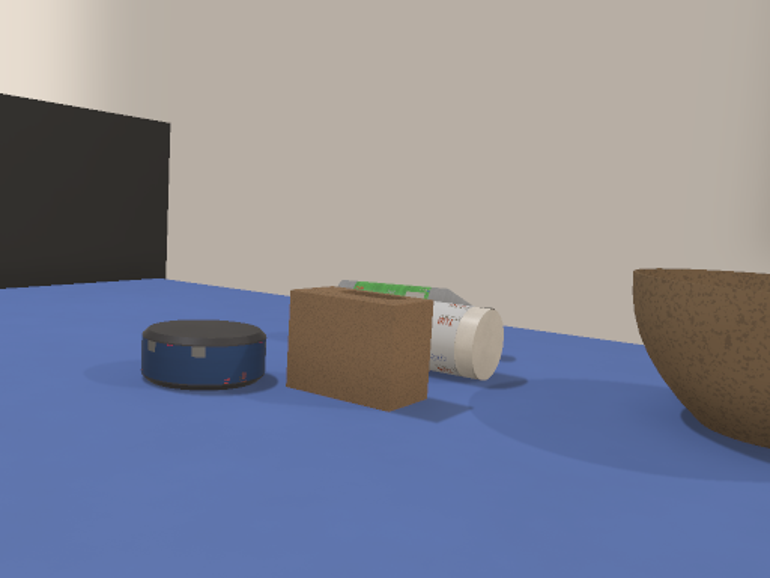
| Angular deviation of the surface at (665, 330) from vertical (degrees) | 17 |
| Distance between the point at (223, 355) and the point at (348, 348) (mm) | 83 |
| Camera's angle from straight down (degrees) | 84 |
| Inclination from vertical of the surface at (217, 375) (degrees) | 0 |
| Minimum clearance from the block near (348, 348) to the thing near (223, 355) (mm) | 19 |
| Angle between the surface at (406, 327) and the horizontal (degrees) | 90 |
